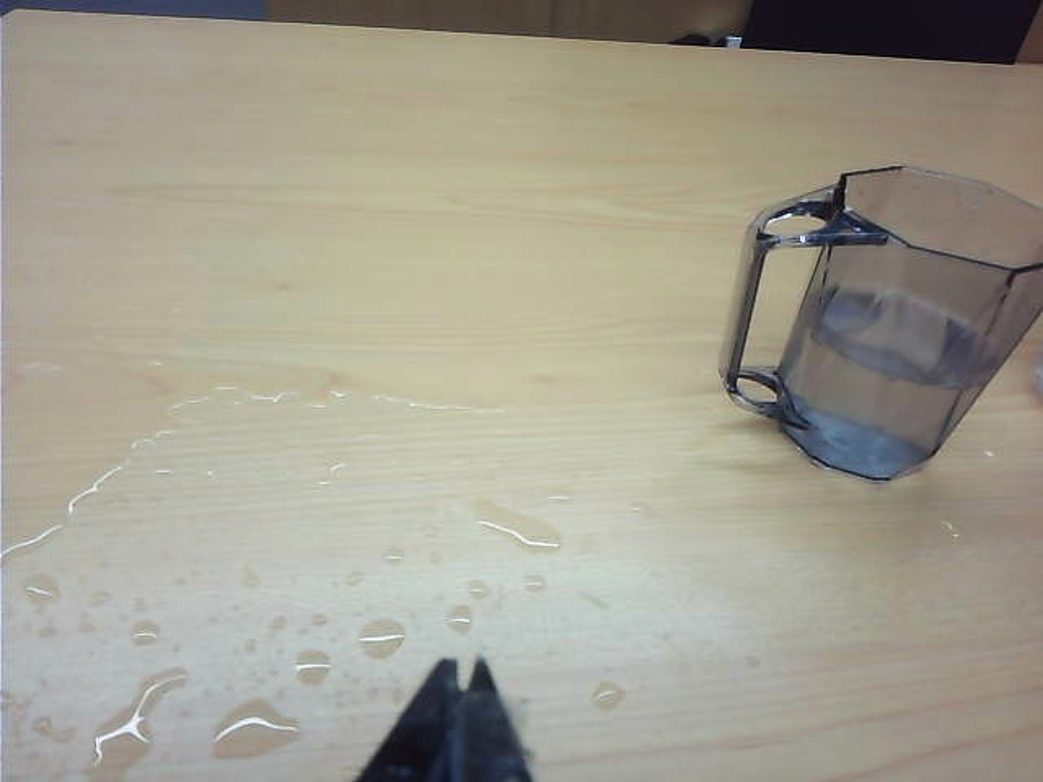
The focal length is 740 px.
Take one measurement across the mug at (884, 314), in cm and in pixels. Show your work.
Physical size ≈ 12.3 cm
Opposite edges: (849, 475), (917, 170)
Apparent size = sqrt((917 - 849)^2 + (475 - 170)^2) = 312 px
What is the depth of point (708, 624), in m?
0.243
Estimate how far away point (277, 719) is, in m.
0.207
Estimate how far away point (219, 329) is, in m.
0.350
